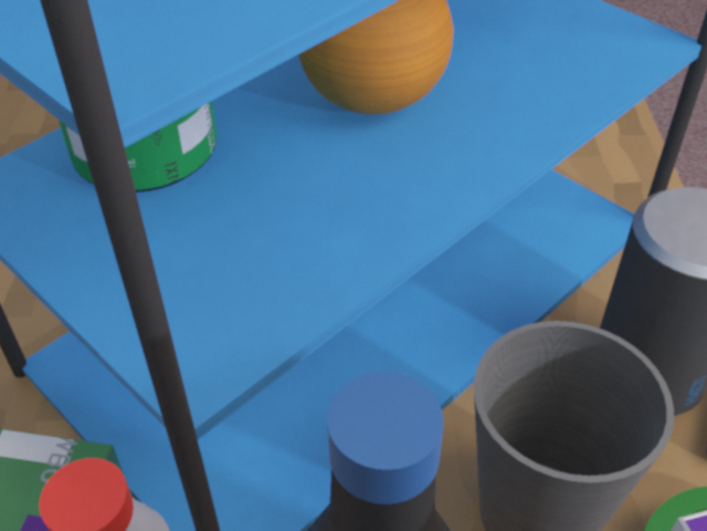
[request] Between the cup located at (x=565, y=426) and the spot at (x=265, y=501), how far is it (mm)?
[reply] 161 millimeters
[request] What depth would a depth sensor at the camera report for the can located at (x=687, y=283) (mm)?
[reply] 415 millimeters
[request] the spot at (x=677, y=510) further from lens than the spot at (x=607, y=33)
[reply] nope
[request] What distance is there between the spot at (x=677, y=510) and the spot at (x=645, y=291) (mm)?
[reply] 109 millimeters
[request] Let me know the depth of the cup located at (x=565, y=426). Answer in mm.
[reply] 447 millimeters
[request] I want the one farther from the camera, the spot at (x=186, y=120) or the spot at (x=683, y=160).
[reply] the spot at (x=683, y=160)
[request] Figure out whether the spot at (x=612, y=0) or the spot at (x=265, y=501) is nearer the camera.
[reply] the spot at (x=265, y=501)
